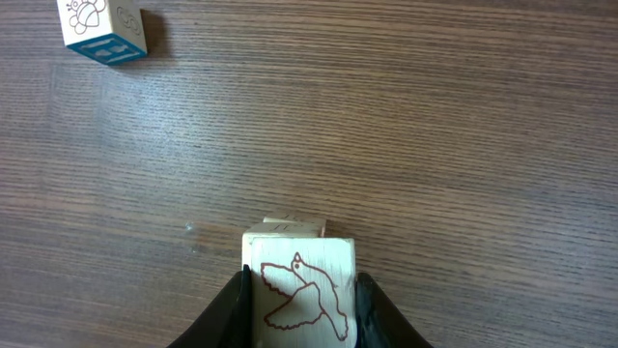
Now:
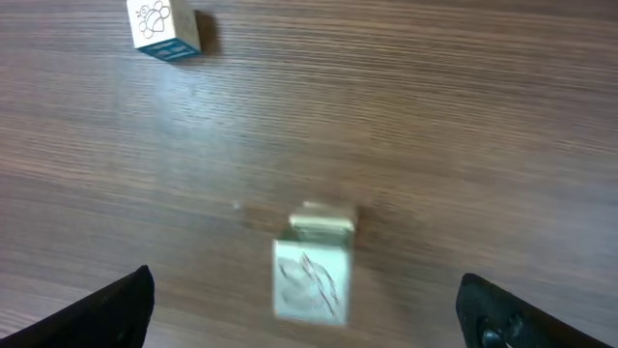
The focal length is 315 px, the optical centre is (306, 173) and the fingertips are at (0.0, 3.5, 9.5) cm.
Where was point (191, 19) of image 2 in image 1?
[136, 18]
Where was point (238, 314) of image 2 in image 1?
out of view
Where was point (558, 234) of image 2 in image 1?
[549, 243]
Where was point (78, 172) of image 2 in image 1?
[1, 195]
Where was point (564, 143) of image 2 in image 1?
[548, 143]
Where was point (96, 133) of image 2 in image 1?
[23, 149]
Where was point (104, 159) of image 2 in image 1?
[32, 178]
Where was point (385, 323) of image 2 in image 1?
out of view
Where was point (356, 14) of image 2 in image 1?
[318, 11]
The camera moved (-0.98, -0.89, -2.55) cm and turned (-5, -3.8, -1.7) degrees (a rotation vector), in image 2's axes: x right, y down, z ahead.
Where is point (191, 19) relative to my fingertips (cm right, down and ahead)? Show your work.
Same point in image 1: (136, 18)
Lens distortion: small
Without the rotation = (136, 18) rotated by (5, 3.8, 1.7) degrees = (160, -17)
Disparity in y = -17 - 19 = -36 px
Pixels from centre = -17 - 173 = -190 px
Depth = (focal length · move down - pixels from centre · move ahead) / disparity = (315 · (-0.89) - (-190) · (-2.55)) / (-36) = (-280.35 - 484.5) / (-36) = -764.85 / (-36) = 21.2 cm
Right of the camera = (x - centre x) · depth / focal length = (191 - 306) · 21.2 / 315 = -7.7 cm
Down from the camera = (y - centre y) · depth / focal length = (19 - 173) · 21.2 / 315 = -10.4 cm
From the fingertips = (right, down, depth) - fingertips = (-7.7, -10.4, 21.2) - (0.0, 3.5, 9.5) = (-7.7, -13.9, 11.7) cm
Is that point where the fingertips would close? no
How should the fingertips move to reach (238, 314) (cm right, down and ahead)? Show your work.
Same point in image 1: out of view, so can't triangulate
Depth by eye ≈ 22.9 cm
Right of the camera ≈ -5.0 cm
Down from the camera ≈ 10.4 cm
From the fingertips = (right, down, depth) - fingertips = (-5.0, 10.4, 22.9) - (0.0, 3.5, 9.5) = (-5.0, 6.9, 13.4) cm
Is that point where the fingertips would close? no
